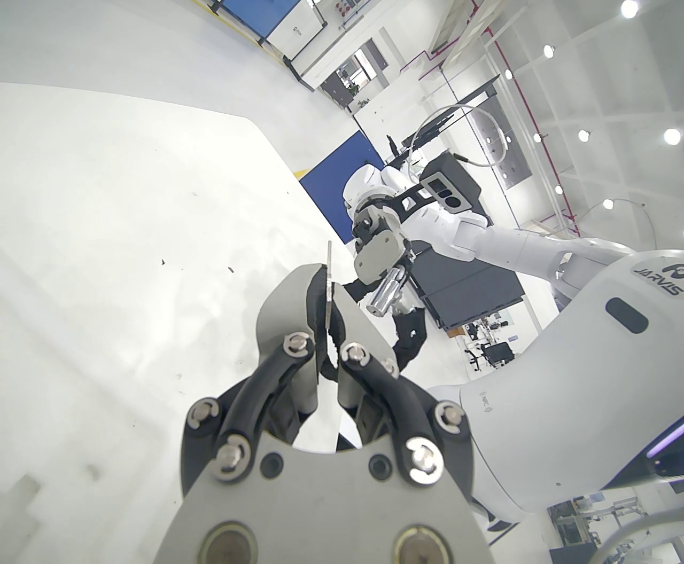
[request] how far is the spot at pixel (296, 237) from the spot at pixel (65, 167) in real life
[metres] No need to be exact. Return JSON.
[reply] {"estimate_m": 0.42}
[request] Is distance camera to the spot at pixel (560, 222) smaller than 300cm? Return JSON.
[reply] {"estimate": false}
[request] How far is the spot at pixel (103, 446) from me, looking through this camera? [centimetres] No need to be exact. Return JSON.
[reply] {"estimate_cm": 17}
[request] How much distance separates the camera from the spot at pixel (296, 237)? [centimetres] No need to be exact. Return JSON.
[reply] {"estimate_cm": 61}
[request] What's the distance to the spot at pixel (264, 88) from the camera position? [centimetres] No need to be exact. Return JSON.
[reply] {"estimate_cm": 318}
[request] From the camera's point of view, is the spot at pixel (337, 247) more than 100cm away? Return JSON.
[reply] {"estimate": false}
